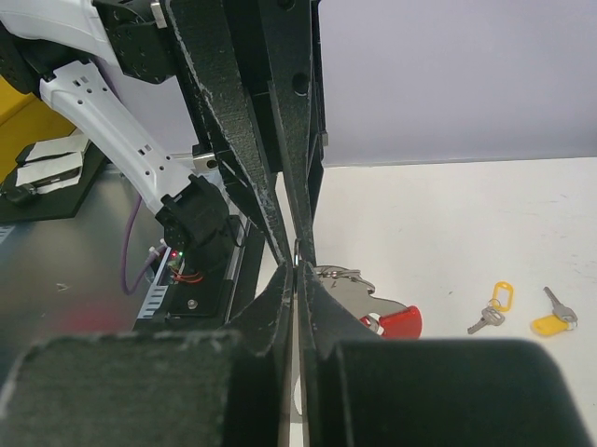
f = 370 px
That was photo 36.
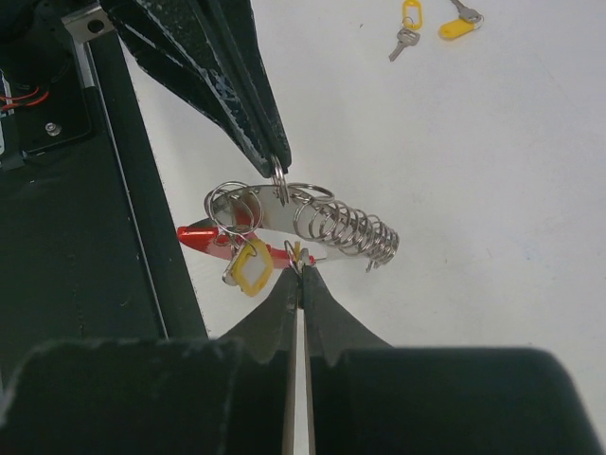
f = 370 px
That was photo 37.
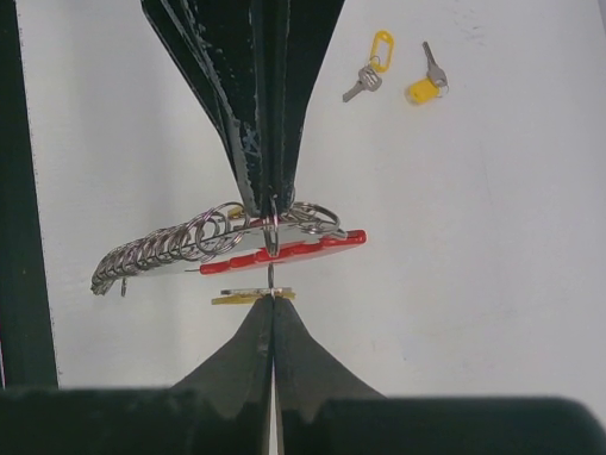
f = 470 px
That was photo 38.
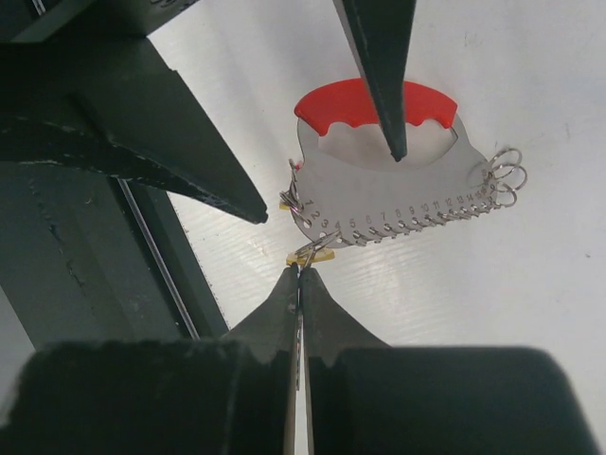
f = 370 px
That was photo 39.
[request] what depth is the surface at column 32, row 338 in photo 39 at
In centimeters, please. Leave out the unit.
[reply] 30.4
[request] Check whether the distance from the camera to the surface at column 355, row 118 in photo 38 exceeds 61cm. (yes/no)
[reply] No.
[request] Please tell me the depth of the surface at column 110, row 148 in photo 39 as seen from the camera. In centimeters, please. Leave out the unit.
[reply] 8.7
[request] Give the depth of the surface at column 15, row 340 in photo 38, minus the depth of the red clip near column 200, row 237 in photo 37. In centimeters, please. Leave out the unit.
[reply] 14.1
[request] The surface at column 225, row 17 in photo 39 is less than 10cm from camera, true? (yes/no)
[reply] No.
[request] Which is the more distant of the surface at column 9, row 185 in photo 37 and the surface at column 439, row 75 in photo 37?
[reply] surface at column 439, row 75 in photo 37
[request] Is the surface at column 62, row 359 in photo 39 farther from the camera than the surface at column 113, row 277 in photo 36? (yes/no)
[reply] No.
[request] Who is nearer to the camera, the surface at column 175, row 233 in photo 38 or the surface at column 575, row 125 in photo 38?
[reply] surface at column 175, row 233 in photo 38
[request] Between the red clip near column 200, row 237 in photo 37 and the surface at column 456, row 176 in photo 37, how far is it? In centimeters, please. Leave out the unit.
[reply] 28.9
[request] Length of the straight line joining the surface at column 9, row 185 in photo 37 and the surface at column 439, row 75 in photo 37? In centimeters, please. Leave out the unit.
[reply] 46.2
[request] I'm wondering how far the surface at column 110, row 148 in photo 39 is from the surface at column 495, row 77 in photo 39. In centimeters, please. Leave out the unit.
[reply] 23.3
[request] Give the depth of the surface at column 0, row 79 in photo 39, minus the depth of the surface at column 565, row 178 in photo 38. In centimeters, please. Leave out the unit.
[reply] -51.1
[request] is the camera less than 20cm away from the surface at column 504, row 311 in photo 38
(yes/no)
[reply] No.
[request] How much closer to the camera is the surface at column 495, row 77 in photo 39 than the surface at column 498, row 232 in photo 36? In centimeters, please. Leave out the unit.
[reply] 32.8
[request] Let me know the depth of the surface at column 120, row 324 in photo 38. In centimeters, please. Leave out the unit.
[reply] 35.0
